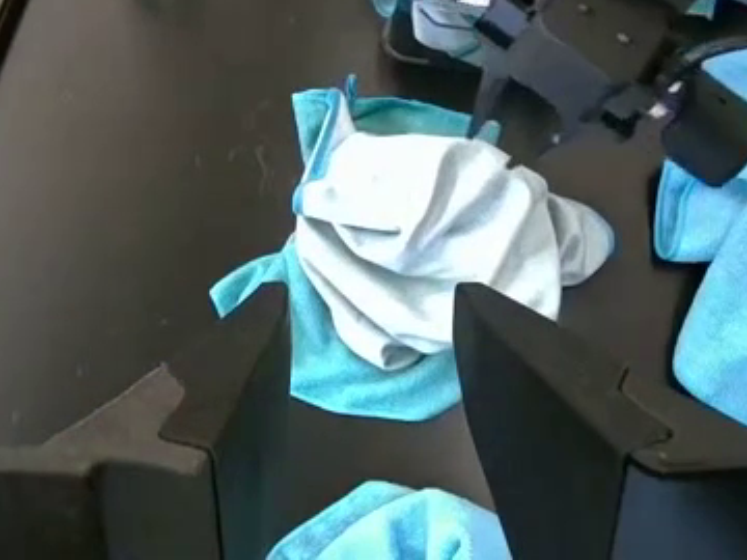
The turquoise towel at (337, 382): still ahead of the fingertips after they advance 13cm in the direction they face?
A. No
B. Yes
B.
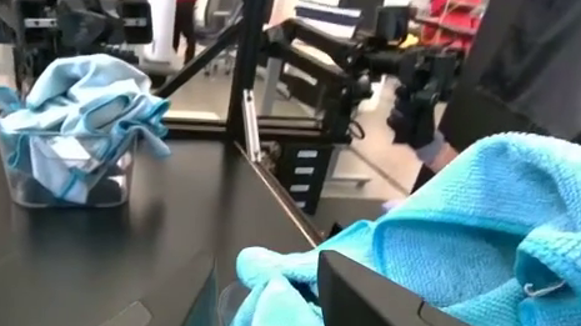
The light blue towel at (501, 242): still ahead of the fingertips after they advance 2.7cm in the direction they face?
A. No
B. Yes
B.
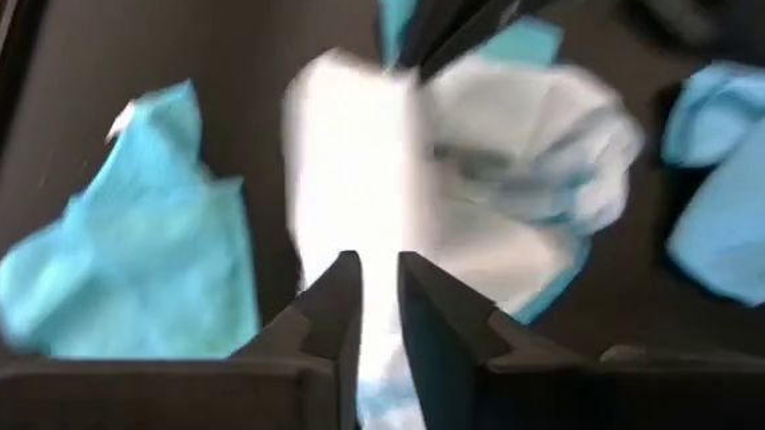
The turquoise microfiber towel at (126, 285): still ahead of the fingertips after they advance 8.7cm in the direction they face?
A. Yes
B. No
A.
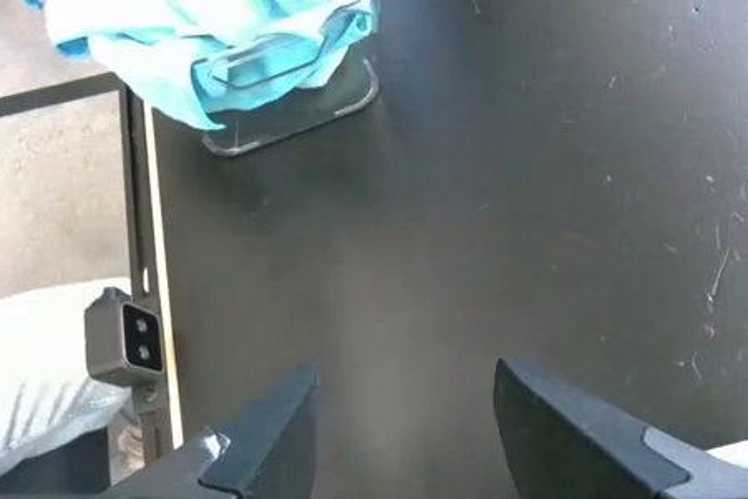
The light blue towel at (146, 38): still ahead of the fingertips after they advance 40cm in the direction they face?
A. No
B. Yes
A.
